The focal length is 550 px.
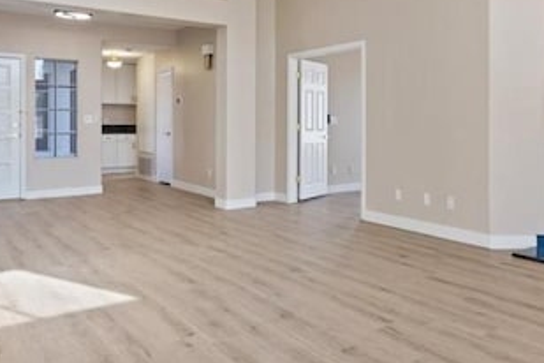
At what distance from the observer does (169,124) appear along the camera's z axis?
10057 mm

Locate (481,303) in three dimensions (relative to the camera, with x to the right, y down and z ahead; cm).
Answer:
(134, 78, 336)

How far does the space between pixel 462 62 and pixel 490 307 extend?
265 cm

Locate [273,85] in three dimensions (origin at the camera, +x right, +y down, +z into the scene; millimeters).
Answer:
(60, -1412, 7997)

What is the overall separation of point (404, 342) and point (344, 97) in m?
6.79

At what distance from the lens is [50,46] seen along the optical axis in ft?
28.2

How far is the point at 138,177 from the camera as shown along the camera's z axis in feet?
38.0

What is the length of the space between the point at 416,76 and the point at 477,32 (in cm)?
88

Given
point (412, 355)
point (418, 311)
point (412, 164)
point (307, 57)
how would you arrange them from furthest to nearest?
point (307, 57)
point (412, 164)
point (418, 311)
point (412, 355)

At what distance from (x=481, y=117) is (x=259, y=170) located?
3.81 metres

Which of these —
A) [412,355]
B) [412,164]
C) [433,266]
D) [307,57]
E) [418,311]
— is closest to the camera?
[412,355]

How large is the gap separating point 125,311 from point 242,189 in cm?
415

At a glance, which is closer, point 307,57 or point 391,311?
point 391,311

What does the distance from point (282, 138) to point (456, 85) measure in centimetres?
330

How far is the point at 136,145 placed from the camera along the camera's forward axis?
39.7 feet

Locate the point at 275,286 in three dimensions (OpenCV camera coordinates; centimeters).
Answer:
(5, 73, 392)

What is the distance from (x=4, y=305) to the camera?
12.3ft

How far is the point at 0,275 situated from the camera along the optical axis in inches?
176

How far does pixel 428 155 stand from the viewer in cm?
548

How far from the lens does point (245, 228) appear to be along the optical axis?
6116mm

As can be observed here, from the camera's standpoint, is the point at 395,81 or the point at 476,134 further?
the point at 395,81

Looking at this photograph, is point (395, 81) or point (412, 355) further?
point (395, 81)

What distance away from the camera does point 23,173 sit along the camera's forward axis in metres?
8.61
